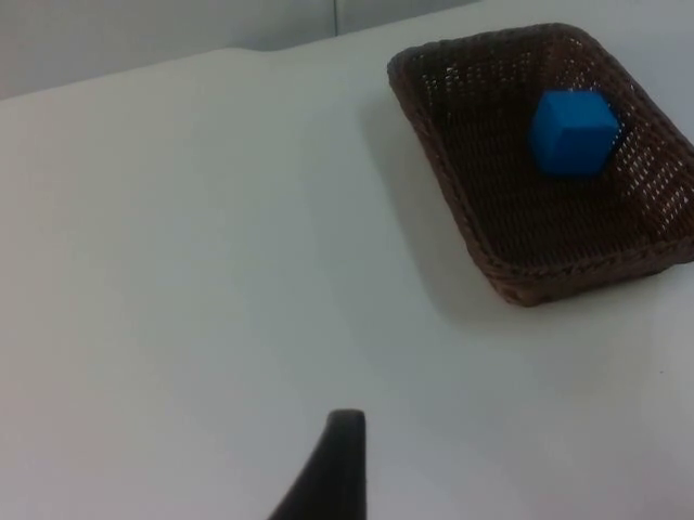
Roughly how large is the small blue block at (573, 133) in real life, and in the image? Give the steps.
Real size ≈ 7.1 cm
Opposite edges: (530, 133), (617, 133)
Apparent size = 617 − 530 = 87 px
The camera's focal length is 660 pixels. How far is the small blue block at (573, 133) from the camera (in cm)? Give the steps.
Distance = focal length × real size ÷ apparent size = 660 × 7.1 ÷ 87 = 53.9 cm
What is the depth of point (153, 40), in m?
0.701
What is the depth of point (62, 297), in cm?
51.0
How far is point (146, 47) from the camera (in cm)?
70.4
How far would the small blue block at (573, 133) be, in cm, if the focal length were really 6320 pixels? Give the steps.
Distance = focal length × real size ÷ apparent size = 6320 × 7.1 ÷ 87 = 515.8 cm
